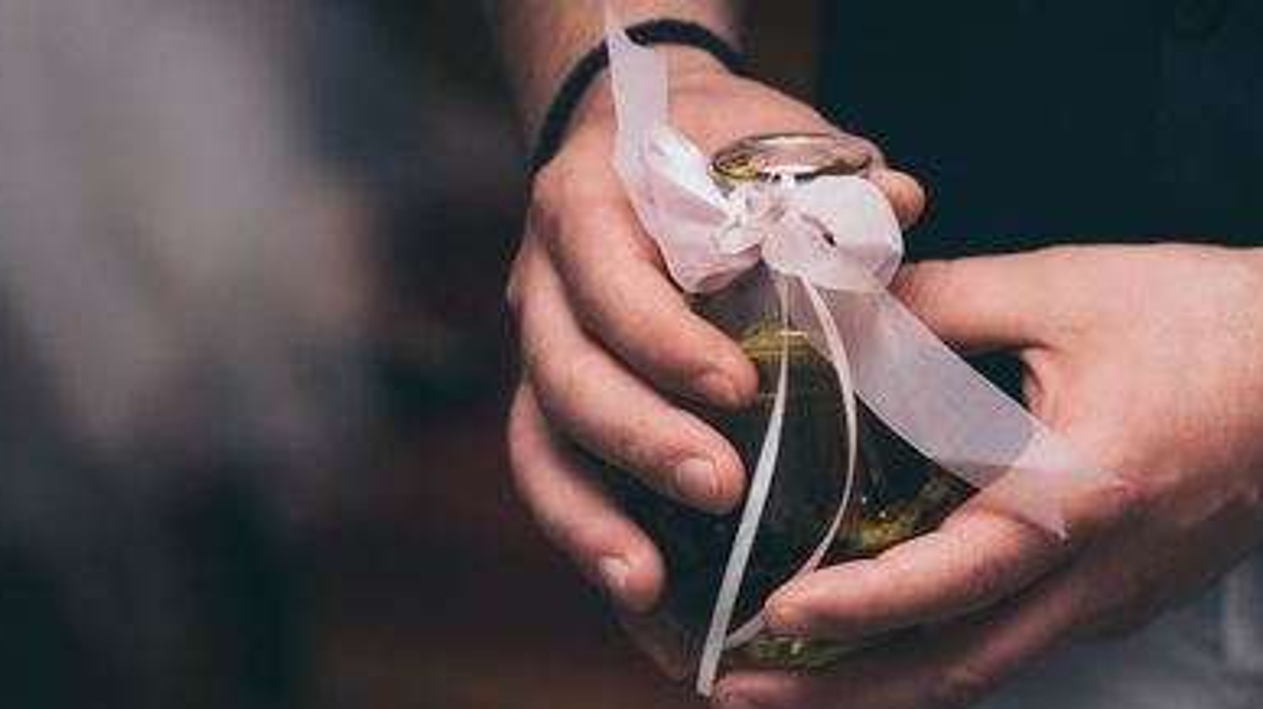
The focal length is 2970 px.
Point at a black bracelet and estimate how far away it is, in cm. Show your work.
Location: (600, 63)
Opposite edges: (532, 157), (711, 30)
Size in pixels = √((711 - 532)² + (157 - 30)²) = 219 px
Physical size ≈ 5.9 cm
Depth = focal length × physical size / size in pixels = 2970 × 5.9 / 219 = 80.0 cm
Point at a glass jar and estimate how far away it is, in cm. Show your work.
Location: (805, 447)
Opposite edges: (779, 661), (799, 134)
Size in pixels = √((799 - 779)² + (661 - 134)²) = 527 px
Physical size ≈ 11.9 cm
Depth = focal length × physical size / size in pixels = 2970 × 11.9 / 527 = 67.1 cm
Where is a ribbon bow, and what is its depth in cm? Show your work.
Location: (834, 320)
Opposite edges: (607, 8), (1043, 528)
Size in pixels = √((1043 - 607)² + (528 - 8)²) = 679 px
Physical size ≈ 15.0 cm
Depth = focal length × physical size / size in pixels = 2970 × 15.0 / 679 = 65.6 cm
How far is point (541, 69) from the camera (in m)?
0.83
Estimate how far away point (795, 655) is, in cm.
68.6
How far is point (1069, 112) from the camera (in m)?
0.81
